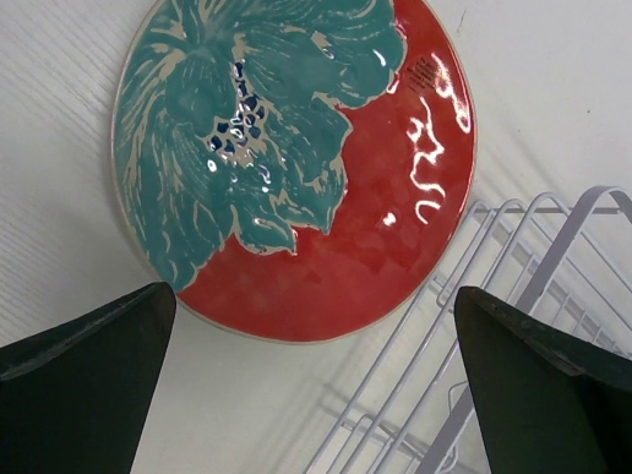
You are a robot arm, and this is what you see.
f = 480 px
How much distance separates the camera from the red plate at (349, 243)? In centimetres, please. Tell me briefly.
From the lens, the red plate at (349, 243) is about 29.1 centimetres away.
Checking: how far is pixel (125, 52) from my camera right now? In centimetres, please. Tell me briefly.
The distance from the camera to pixel (125, 52) is 23.4 centimetres.
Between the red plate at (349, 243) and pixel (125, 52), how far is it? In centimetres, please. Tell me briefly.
Straight-line distance, pixel (125, 52) to the red plate at (349, 243): 15.7 centimetres.
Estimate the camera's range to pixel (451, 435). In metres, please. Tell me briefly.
Pixel (451, 435) appears at a camera distance of 0.221 metres.
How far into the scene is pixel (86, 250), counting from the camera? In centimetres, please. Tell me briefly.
In camera coordinates, pixel (86, 250) has a depth of 24.1 centimetres.
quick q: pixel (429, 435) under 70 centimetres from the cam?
Yes.
